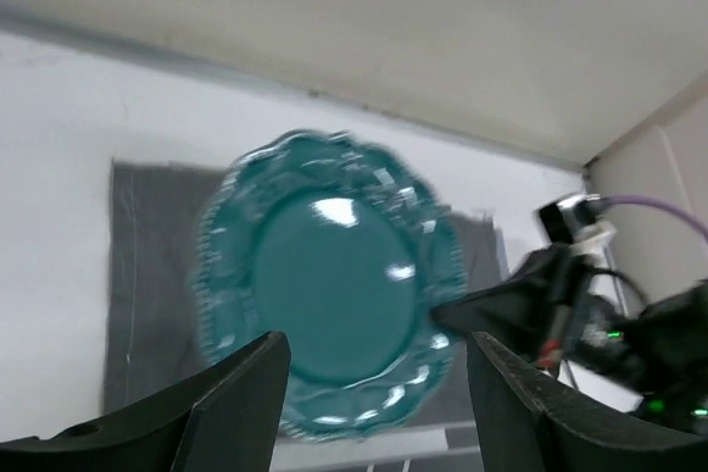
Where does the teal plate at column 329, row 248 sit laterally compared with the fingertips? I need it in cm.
3.8 cm to the left, approximately.
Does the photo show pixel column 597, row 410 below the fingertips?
Yes.
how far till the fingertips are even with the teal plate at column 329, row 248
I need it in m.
Looks like 0.147 m.
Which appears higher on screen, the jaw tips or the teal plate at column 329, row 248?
The teal plate at column 329, row 248 is higher in the frame.
